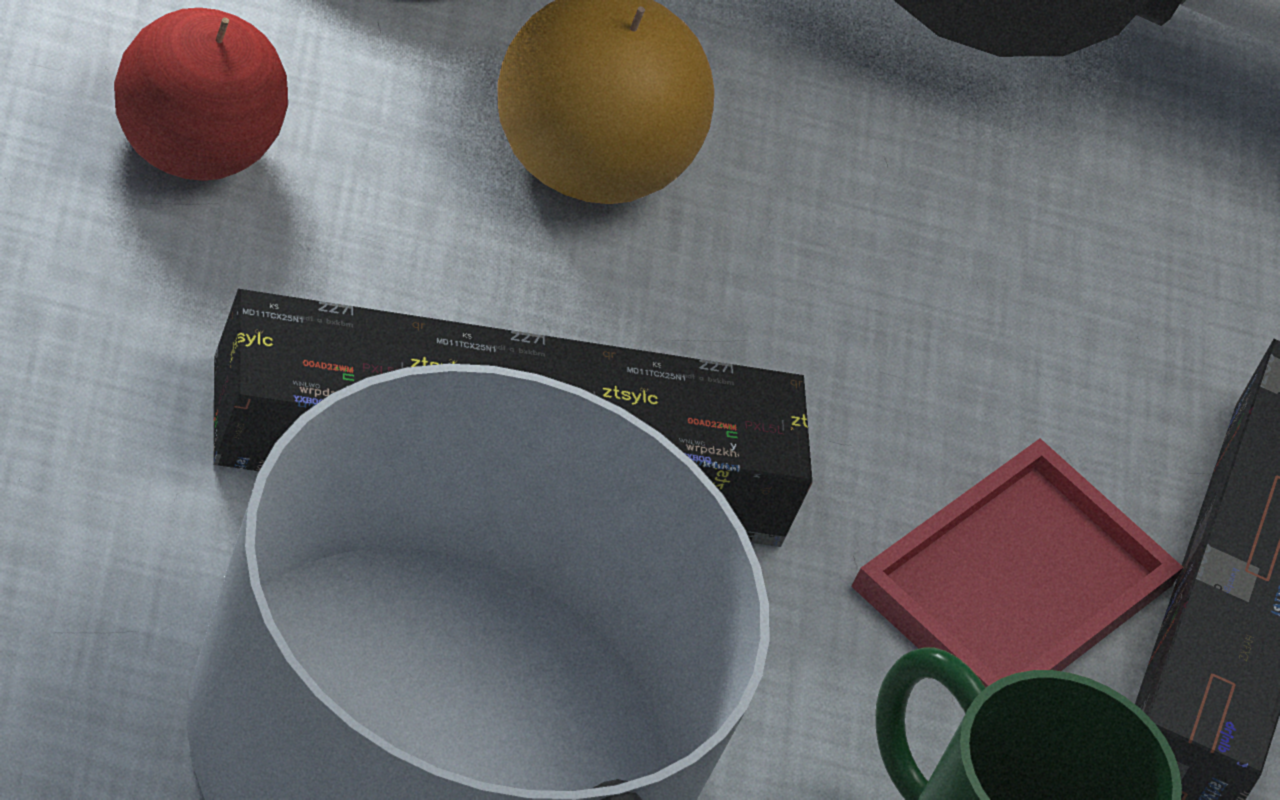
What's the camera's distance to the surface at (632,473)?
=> 181 cm
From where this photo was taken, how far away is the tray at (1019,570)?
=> 193 cm
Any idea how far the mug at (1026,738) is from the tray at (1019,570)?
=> 13 cm
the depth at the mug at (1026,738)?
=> 180 cm
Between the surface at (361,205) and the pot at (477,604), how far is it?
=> 18 cm
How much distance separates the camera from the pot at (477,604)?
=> 185 cm
